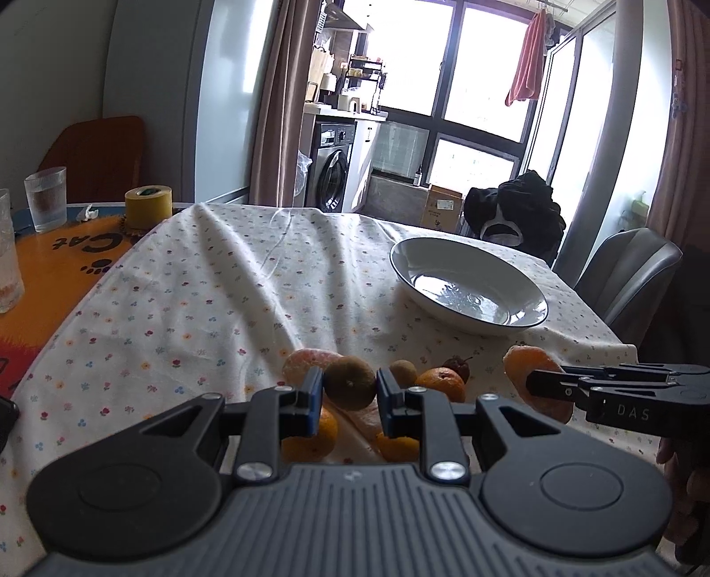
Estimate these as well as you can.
* **the brown kiwi @ (349, 383) / the grey chair @ (630, 275) distance:** 1278 mm
* **the point at (458, 52) to the plate @ (443, 248) dist:** 2672 mm
* **depth to the brown kiwi @ (349, 383):** 134 mm
* **range delta the grey chair @ (630, 275) minus the plate @ (443, 248):** 432 mm
